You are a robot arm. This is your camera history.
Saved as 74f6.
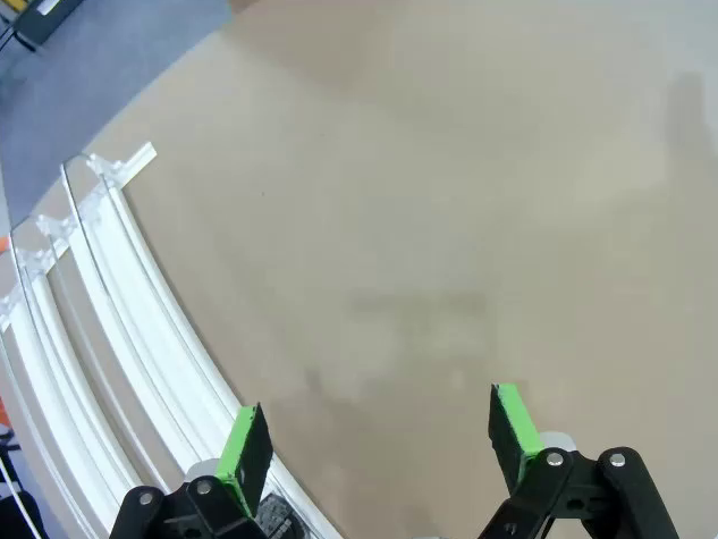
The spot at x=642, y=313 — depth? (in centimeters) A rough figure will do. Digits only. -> 22
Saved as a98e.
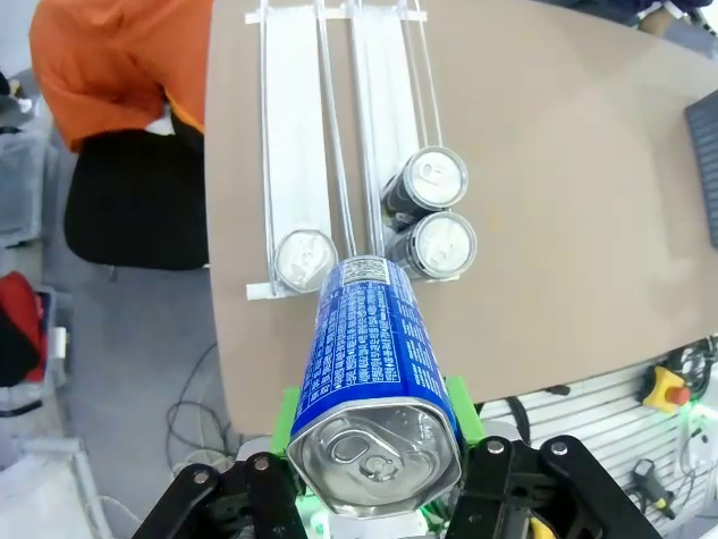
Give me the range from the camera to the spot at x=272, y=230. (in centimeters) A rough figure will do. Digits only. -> 46
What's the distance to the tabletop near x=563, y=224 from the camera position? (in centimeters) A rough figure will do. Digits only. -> 51
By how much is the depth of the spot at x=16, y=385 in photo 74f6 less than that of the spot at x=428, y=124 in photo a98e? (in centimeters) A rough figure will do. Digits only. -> 21
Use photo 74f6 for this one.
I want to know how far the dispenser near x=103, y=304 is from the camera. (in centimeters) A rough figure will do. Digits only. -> 28
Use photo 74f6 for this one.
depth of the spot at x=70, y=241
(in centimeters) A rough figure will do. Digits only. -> 29
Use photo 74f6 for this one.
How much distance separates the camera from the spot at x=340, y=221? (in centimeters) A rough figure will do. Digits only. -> 26
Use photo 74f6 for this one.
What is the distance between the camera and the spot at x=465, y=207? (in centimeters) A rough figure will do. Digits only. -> 25
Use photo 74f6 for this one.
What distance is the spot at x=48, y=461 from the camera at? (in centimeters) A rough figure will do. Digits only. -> 27
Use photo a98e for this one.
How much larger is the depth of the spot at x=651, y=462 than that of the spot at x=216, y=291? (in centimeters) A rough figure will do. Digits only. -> 18
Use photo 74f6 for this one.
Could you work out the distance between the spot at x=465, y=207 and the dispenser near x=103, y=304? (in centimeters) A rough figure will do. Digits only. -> 27
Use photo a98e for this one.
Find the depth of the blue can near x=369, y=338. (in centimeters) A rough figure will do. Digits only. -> 14
